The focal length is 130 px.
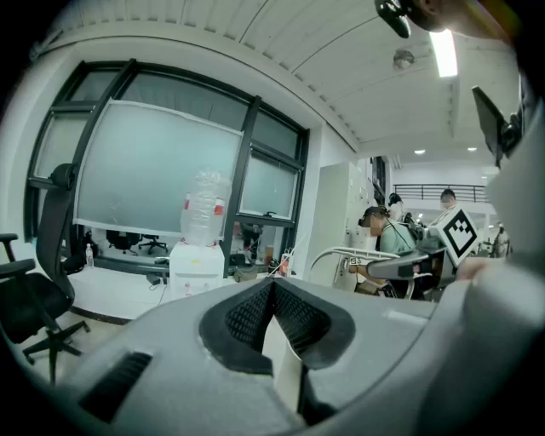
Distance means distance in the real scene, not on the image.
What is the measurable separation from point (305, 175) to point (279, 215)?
67.9cm

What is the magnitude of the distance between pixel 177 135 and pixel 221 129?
1.500ft

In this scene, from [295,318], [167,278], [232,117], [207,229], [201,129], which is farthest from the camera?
[232,117]

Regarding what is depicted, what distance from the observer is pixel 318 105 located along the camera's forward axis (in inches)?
56.75

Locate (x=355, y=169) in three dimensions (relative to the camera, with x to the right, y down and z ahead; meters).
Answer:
(0.990, -0.550, 1.322)

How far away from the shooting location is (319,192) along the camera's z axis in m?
1.543

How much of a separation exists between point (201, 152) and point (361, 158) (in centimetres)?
297.0

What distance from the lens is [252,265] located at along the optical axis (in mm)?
1705

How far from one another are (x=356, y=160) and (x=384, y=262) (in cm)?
295.3

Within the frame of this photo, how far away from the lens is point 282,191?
169.2 centimetres

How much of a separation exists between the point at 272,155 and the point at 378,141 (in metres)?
2.286

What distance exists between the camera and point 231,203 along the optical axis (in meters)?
1.253

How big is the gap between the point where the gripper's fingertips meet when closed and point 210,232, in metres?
0.681

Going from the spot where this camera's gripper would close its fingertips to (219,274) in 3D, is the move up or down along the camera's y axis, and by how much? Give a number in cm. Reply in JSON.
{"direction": "down", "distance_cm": 28.9}

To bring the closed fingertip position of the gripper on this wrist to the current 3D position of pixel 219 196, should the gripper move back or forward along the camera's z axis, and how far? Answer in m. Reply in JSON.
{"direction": "forward", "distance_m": 0.586}

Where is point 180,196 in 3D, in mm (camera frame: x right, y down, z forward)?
(-840, -176, 1038)

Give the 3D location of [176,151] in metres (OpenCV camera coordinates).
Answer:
(-0.884, -0.597, 0.960)

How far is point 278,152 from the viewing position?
1.510 meters

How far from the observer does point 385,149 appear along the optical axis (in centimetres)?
181.5

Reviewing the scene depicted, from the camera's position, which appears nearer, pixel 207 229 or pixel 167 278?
pixel 207 229

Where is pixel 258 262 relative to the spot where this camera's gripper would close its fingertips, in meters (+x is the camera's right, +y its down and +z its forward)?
(-0.206, 0.638, 1.692)

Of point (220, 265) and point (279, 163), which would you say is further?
point (279, 163)

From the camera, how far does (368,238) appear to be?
5.498 feet

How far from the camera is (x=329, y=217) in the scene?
1.384 m

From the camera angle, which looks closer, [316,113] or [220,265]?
[220,265]

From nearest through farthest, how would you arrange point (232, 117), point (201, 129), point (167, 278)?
point (167, 278), point (201, 129), point (232, 117)

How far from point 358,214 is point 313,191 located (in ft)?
2.102
